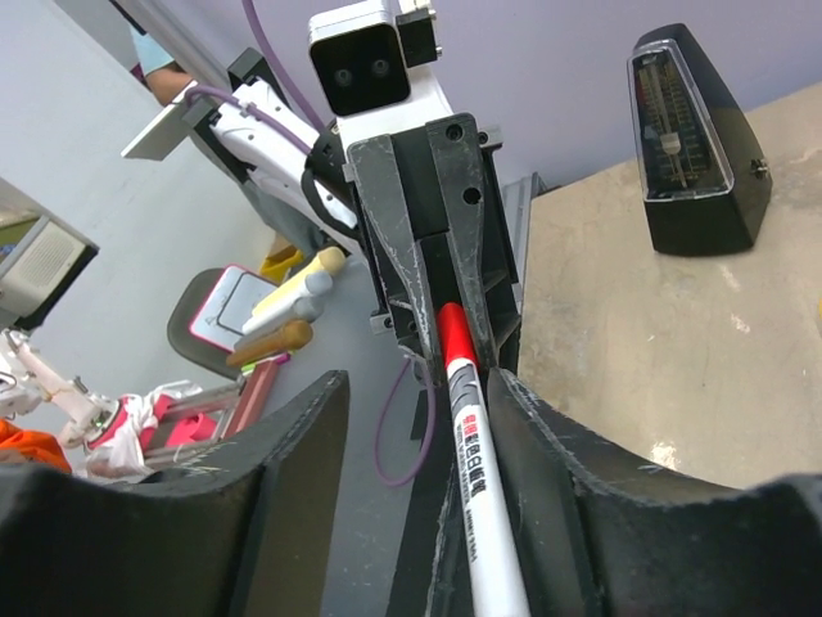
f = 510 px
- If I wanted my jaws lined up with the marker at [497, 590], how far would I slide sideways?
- Right 16 millimeters
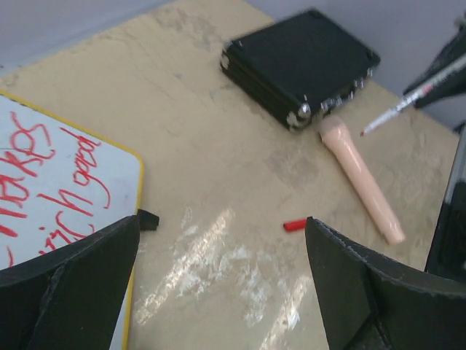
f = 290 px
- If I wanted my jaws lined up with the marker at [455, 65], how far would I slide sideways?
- Right 198 millimeters
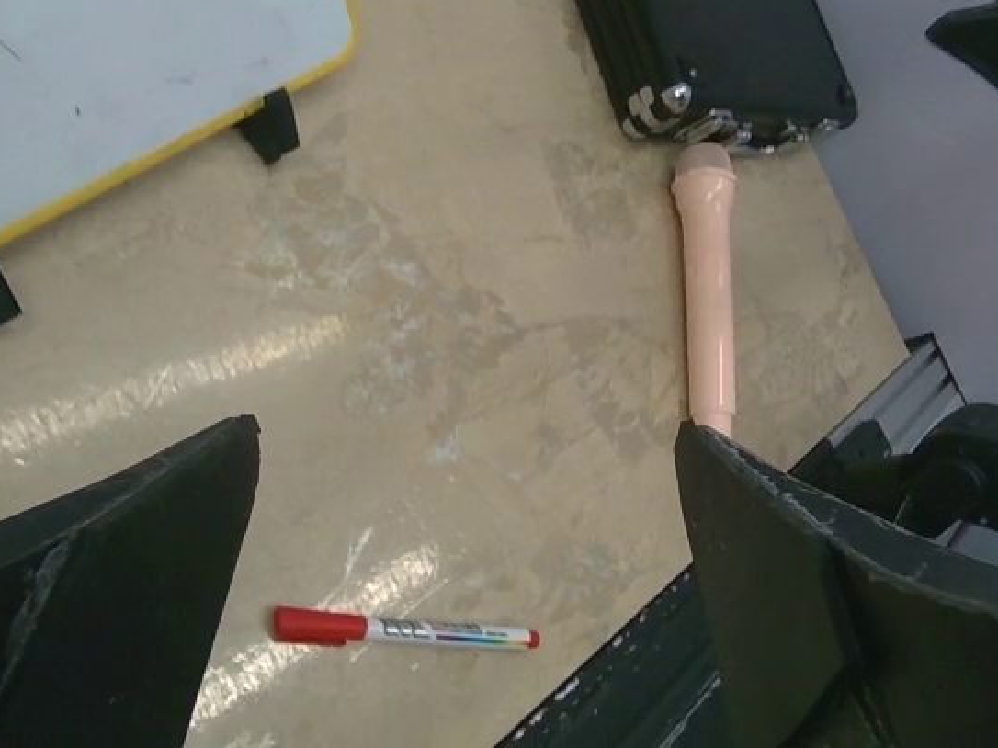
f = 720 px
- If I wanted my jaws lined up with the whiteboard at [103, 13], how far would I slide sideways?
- Left 151 millimeters
